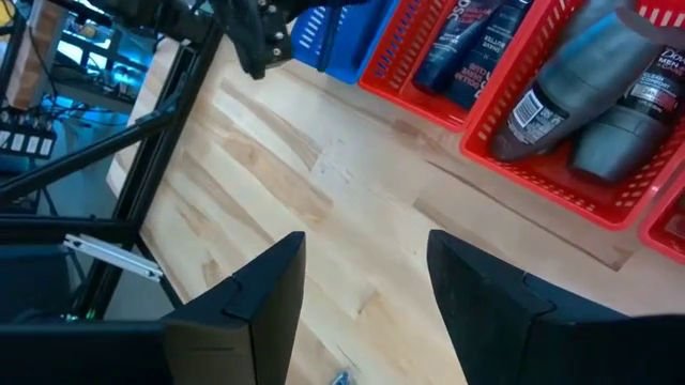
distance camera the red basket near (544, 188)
22.5 cm

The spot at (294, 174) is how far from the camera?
42.3 cm

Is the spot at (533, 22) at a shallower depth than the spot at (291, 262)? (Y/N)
N

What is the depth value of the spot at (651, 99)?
21.1 cm

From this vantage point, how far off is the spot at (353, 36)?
39.0 cm

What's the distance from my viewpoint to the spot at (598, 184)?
23.9 cm

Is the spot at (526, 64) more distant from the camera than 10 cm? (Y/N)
Y

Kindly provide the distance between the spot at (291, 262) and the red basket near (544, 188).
20.2 cm

